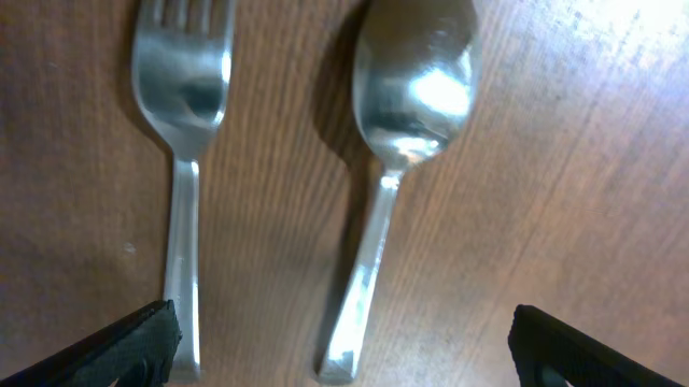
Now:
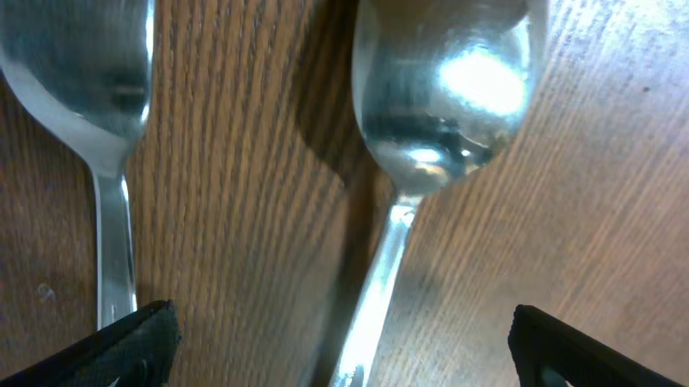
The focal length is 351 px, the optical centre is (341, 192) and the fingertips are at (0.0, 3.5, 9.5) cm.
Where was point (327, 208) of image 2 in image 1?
[335, 184]
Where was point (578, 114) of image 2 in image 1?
[511, 115]
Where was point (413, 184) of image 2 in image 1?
[396, 164]
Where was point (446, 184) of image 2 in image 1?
[419, 165]
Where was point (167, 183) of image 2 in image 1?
[222, 167]
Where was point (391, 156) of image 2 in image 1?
[380, 144]
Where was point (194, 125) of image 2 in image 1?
[242, 126]
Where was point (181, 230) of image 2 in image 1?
[230, 202]
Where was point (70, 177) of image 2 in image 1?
[154, 163]
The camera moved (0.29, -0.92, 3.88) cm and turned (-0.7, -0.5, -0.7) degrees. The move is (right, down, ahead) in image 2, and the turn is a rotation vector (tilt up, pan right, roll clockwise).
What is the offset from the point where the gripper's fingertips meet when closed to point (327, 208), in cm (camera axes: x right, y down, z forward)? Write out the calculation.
In image 1: (335, 184)
Lens distortion: small
Corrected for the turn = (335, 184) rotated by (0.7, 0.5, 0.7) degrees = (338, 180)
Disparity in y = 180 - 208 = -28 px
Pixels from centre = 180 - 192 = -12 px
Depth = (focal length * move down - pixels from centre * move ahead) / disparity = (351 * (-0.92) - (-12) * 3.88) / (-28) = (-322.92 - (-46.56)) / (-28) = -276.36 / (-28) = 9.9 cm
Right of the camera = (x - centre x) * depth / focal length = (327 - 341) * 9.9 / 351 = -0.4 cm
Down from the camera = (y - centre y) * depth / focal length = (208 - 192) * 9.9 / 351 = 0.5 cm
Offset = (right, down, depth) - fingertips = (-0.4, 0.5, 9.9) - (0.0, 3.5, 9.5) = (-0.4, -3.0, 0.4) cm
Between the fingers? no
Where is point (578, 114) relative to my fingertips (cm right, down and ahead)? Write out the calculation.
In image 1: (511, 115)
Lens distortion: small
Corrected for the turn = (511, 115) rotated by (0.7, 0.5, 0.7) degrees = (516, 112)
Disparity in x = 516 - 578 = -62 px
Pixels from centre = 516 - 341 = 175 px
Depth = (focal length * move right - pixels from centre * move ahead) / disparity = (351 * 0.29 - 175 * 3.88) / (-62) = (101.79 - 679) / (-62) = -577.21 / (-62) = 9.3 cm
Right of the camera = (x - centre x) * depth / focal length = (578 - 341) * 9.3 / 351 = 6.3 cm
Down from the camera = (y - centre y) * depth / focal length = (114 - 192) * 9.3 / 351 = -2.1 cm
Offset = (right, down, depth) - fingertips = (6.3, -2.1, 9.3) - (0.0, 3.5, 9.5) = (6.3, -5.6, -0.2) cm
Between the fingers? no
